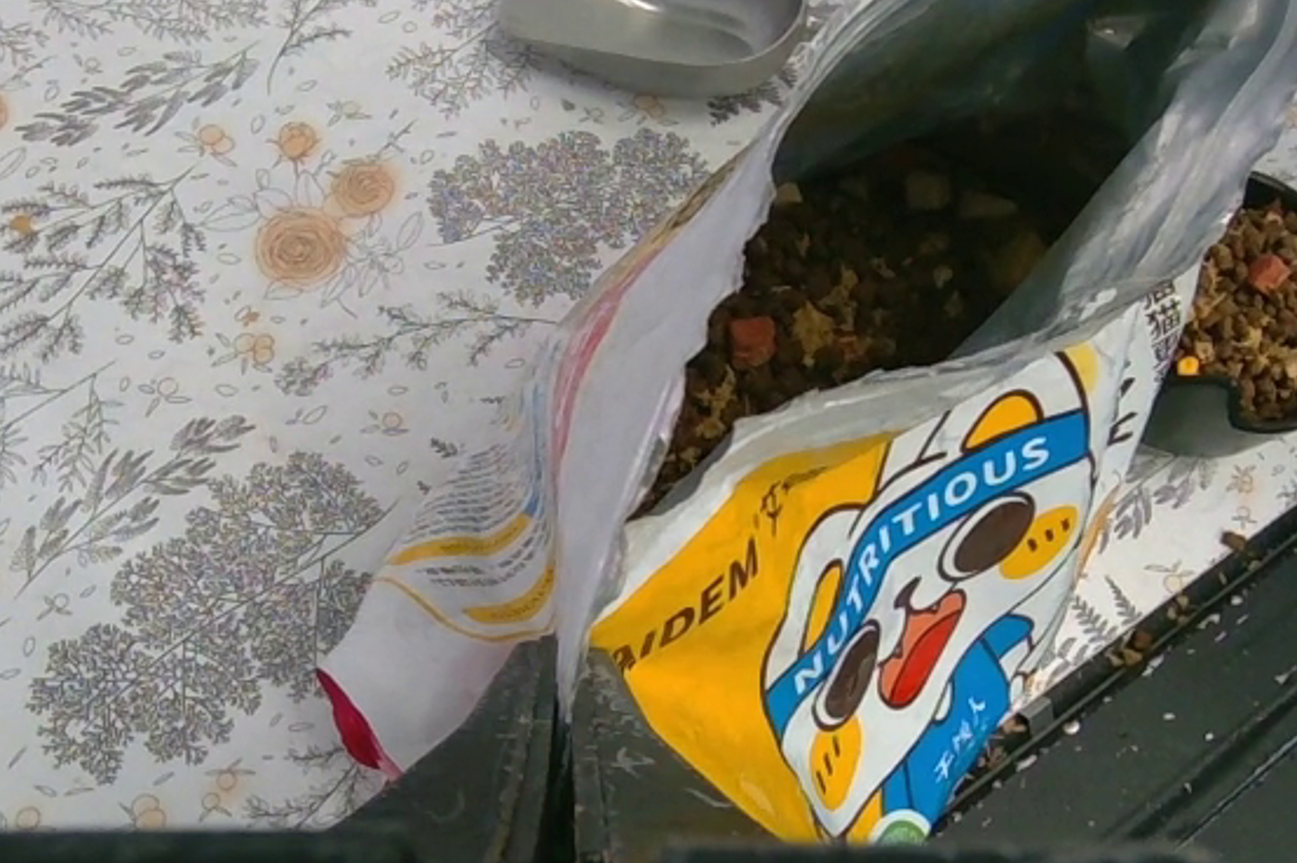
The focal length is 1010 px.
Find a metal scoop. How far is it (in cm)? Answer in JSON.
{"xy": [678, 29], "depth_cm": 49.3}
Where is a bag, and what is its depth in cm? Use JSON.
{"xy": [824, 639], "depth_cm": 20.6}
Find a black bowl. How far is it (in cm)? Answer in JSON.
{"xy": [1197, 427], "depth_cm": 40.9}
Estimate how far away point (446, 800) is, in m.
0.09
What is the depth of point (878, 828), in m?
0.25
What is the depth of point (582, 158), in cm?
47.1
